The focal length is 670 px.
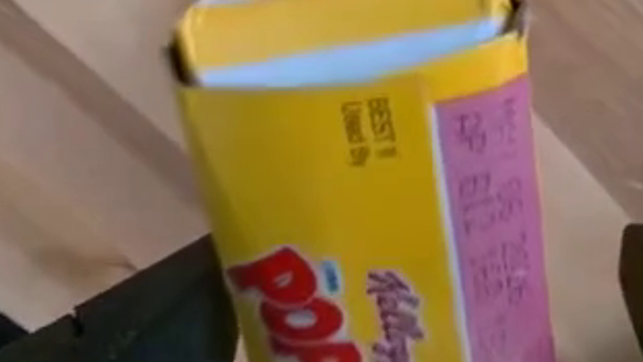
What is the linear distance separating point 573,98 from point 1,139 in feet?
0.586

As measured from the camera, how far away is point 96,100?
0.690 feet

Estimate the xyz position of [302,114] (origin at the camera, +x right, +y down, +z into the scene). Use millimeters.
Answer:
(-2, -7, 71)

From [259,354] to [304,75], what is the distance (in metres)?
0.039

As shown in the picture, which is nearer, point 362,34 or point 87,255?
point 362,34

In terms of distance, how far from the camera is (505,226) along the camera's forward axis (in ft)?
0.247

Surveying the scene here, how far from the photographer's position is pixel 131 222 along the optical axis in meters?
0.230

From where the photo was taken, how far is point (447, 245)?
0.075 meters

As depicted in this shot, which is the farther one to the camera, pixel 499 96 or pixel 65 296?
pixel 65 296

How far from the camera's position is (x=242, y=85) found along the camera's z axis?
7.1 centimetres

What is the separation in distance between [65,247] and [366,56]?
0.194m

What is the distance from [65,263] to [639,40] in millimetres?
200

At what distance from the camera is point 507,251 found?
77 millimetres

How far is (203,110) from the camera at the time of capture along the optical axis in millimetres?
73

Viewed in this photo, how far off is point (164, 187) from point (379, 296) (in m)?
0.155

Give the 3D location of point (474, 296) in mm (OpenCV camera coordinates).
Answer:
(18, 13, 78)

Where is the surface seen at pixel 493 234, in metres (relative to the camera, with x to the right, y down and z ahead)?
(0.020, 0.006, 0.075)

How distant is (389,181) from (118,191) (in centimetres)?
16.9

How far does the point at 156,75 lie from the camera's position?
205 mm

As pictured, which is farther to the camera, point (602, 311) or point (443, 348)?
point (602, 311)

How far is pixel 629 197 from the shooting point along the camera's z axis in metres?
0.210
